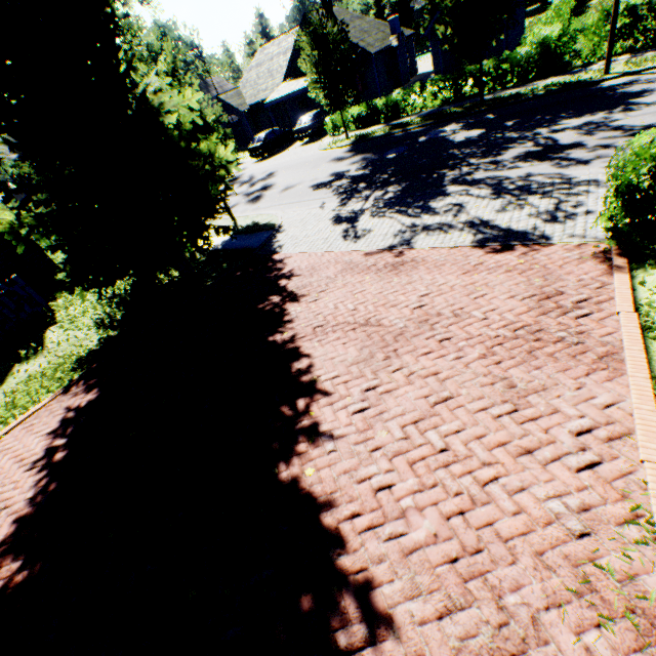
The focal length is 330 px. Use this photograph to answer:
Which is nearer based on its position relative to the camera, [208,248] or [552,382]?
[552,382]

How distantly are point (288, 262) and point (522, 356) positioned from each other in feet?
24.0

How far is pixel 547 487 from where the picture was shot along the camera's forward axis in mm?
3146

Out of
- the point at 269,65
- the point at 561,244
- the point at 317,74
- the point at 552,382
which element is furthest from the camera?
the point at 269,65

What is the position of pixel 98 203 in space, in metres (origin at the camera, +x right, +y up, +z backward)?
(-5.93, 3.22, -8.48)

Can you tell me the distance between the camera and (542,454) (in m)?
3.41

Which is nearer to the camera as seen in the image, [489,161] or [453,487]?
[453,487]

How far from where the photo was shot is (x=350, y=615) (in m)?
2.77

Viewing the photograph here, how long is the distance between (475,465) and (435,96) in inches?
887

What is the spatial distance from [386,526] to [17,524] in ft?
17.2

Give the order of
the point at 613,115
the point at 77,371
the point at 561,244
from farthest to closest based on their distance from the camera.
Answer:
the point at 613,115
the point at 77,371
the point at 561,244

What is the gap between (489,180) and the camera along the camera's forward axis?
9977 mm

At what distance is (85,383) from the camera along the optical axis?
7.46 m

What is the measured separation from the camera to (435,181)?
11359 mm

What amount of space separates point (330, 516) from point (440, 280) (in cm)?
511

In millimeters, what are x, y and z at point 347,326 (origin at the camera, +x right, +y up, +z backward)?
(391, 30, -6418)

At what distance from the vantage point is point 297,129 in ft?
84.2

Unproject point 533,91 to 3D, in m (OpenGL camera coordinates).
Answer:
(9.56, 11.00, -15.27)

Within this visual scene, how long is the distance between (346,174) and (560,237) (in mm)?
11050

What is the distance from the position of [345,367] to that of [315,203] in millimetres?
10468

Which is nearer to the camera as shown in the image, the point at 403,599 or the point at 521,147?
the point at 403,599

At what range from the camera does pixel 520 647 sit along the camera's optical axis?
7.72 ft

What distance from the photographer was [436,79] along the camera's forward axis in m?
18.8
